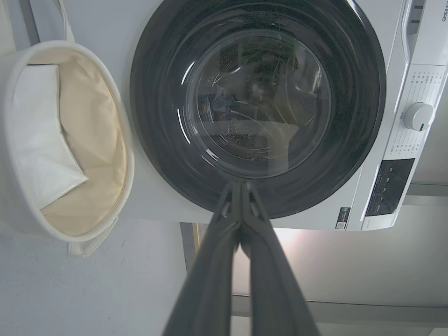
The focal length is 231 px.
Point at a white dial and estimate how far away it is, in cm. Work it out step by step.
Pixel: (418, 115)
Edges: (413, 129), (422, 103)
Apparent size = √((422 − 413)² + (129 − 103)²) = 28 px
Real size ≈ 5.1 cm
Distance = focal length × real size / apparent size = 231 × 5.1 / 28 = 42.1 cm
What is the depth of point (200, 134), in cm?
52.0
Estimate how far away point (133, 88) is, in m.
0.438
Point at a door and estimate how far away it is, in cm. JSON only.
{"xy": [159, 117], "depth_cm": 46.4}
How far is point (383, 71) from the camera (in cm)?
38.3
